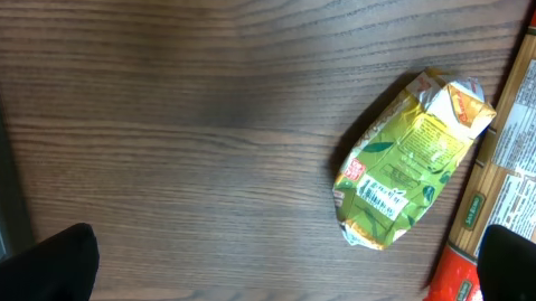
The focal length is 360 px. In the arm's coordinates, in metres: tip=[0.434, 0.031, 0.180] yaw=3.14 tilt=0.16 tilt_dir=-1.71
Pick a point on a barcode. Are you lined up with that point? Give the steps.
Barcode: pixel (386, 199)
Going straight down, the gripper lands at: (276, 86)
Gap right in the picture ~ 0.079 m
Gap up in the picture ~ -0.074 m
Picture right, in the arm's axes = (cos(yaw), sin(yaw)) = (cos(3.14), sin(3.14)) = (-1.000, 0.002)
Picture up, in the arm's axes = (-sin(yaw), cos(yaw)) = (-0.002, -1.000)
Move = gap right * picture right + gap up * picture up = 0.079 * (-1.000, 0.002) + (-0.074) * (-0.002, -1.000) = (-0.079, 0.074) m
New position = tip + move = (0.434, 0.031) + (-0.079, 0.074) = (0.355, 0.105) m
Distance to move = sqrt((-0.079)**2 + 0.074**2) = 0.108 m
Lined up (within 0.02 m)? 0.108 >= 0.02, so no
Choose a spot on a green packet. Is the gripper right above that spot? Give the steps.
Green packet: pixel (408, 152)
Going straight down, the gripper lands at: (276, 86)
Gap right in the picture ~ 0.089 m
Gap up in the picture ~ -0.035 m
Picture right, in the arm's axes = (cos(yaw), sin(yaw)) = (cos(3.14), sin(3.14)) = (-1.000, 0.002)
Picture up, in the arm's axes = (-sin(yaw), cos(yaw)) = (-0.002, -1.000)
Move = gap right * picture right + gap up * picture up = 0.089 * (-1.000, 0.002) + (-0.035) * (-0.002, -1.000) = (-0.089, 0.035) m
New position = tip + move = (0.434, 0.031) + (-0.089, 0.035) = (0.345, 0.066) m
Distance to move = sqrt((-0.089)**2 + 0.035**2) = 0.096 m
Lined up (within 0.02 m)? 0.096 >= 0.02, so no
